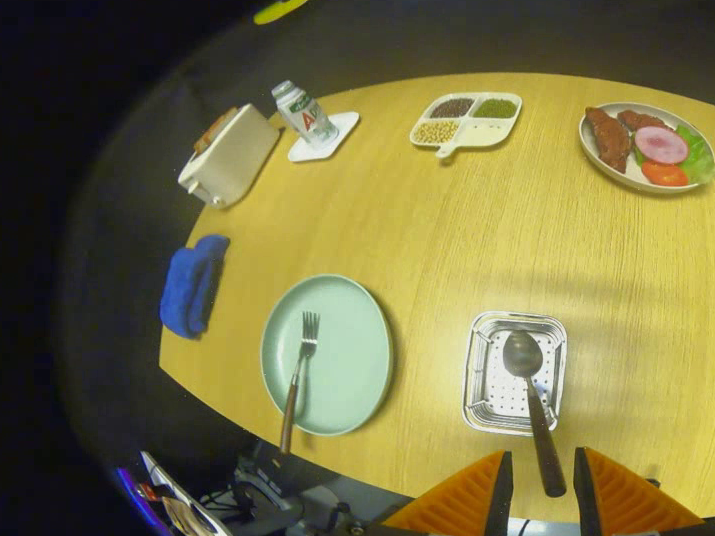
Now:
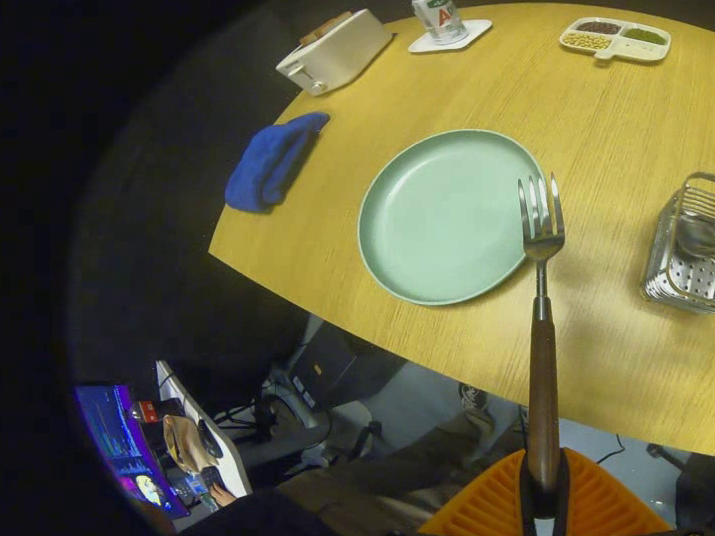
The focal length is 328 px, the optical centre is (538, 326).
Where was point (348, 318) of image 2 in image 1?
[276, 437]
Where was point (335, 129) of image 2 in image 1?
[236, 253]
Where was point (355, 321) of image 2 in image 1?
[281, 440]
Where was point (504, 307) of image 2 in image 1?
[381, 433]
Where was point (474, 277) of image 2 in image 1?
[354, 407]
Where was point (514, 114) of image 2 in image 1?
[367, 241]
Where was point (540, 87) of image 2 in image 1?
[388, 205]
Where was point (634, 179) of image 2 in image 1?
[469, 298]
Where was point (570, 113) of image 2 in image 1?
[412, 233]
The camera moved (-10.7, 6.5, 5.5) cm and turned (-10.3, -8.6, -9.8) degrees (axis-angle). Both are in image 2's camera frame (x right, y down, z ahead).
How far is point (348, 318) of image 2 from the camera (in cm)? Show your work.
Match in image 1: (276, 437)
Lens distortion: too large to triangulate
Estimated depth ≈ 33.6 cm
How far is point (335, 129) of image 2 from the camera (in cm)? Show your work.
Match in image 1: (236, 253)
Lens distortion: too large to triangulate
Estimated depth ≈ 34.8 cm
